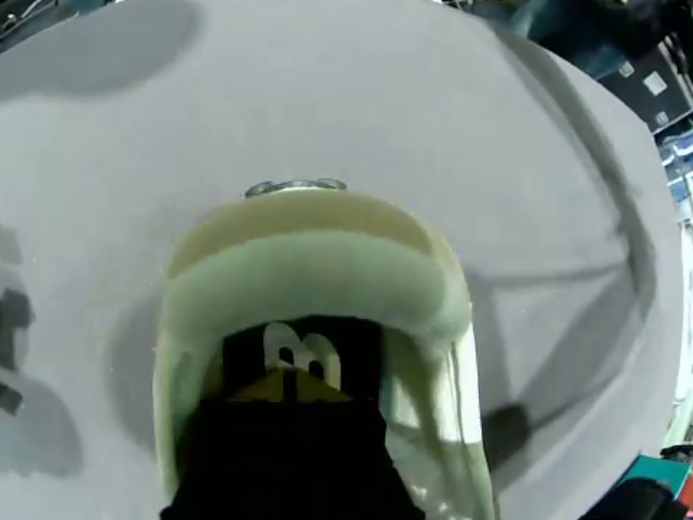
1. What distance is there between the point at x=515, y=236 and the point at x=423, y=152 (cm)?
8.5
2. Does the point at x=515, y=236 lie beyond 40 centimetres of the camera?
No
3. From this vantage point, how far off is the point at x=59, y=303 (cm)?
11.2
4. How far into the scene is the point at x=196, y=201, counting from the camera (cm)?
14.1
